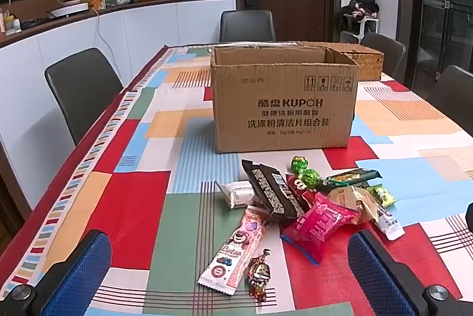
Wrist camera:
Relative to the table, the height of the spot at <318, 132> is three centimetres.
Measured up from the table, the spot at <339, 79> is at thirteen centimetres.
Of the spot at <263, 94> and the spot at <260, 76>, the spot at <263, 94> is lower.
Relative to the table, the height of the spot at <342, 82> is twelve centimetres.
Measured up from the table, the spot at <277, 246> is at zero centimetres.
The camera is twenty-five centimetres above the table.
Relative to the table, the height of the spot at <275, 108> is eight centimetres.
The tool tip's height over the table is fifteen centimetres.
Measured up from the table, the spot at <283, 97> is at ten centimetres.
